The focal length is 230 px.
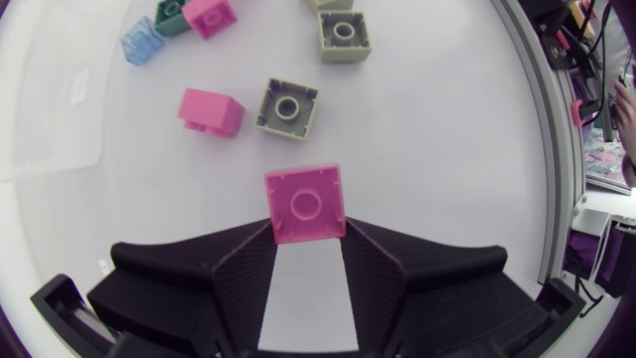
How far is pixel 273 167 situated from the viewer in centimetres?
14.6

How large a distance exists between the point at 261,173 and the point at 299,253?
0.198 feet

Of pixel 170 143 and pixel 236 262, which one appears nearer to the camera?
pixel 236 262

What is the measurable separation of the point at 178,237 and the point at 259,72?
5.41 inches

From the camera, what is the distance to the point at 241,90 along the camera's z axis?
146 millimetres

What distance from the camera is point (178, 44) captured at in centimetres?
14.6

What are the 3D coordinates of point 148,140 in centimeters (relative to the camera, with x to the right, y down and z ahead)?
(-12.7, -1.7, 14.5)

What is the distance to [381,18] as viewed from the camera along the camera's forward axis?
14.7 centimetres

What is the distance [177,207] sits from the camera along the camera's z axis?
0.478 feet

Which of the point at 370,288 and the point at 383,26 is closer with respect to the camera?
the point at 370,288

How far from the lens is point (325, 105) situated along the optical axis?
0.147 meters

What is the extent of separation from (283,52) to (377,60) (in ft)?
0.222

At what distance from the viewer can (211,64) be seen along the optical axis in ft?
0.480

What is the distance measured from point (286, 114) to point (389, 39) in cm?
10.1

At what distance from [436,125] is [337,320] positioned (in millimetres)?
170

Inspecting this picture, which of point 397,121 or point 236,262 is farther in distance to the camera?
point 397,121

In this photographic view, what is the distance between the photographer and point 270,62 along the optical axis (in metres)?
0.147

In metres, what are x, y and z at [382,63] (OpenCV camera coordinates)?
(0.054, -0.072, 0.147)

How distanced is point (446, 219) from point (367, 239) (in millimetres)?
122

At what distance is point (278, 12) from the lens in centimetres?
14.7

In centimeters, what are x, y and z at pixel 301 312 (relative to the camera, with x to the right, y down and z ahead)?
(-0.5, 11.7, 14.7)
